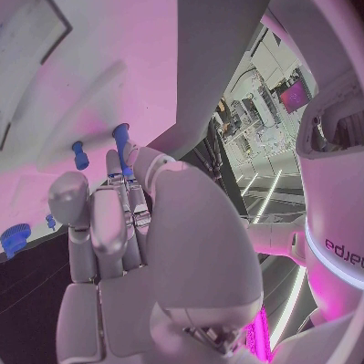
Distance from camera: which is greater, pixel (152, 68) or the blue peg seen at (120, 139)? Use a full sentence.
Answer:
Between pixel (152, 68) and the blue peg seen at (120, 139), the object deeper in the scene is the blue peg seen at (120, 139).
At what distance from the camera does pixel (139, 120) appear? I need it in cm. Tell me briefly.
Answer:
The z-distance from the camera to pixel (139, 120) is 14 cm.
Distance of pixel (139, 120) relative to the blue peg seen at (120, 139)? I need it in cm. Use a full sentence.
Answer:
The straight-line distance between the blue peg seen at (120, 139) and pixel (139, 120) is 4 cm.
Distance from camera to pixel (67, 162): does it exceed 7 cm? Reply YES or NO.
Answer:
YES
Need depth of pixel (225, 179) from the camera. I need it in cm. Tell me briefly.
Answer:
Pixel (225, 179) is at a depth of 141 cm.
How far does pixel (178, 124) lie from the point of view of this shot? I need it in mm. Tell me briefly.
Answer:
The z-distance from the camera to pixel (178, 124) is 248 mm.
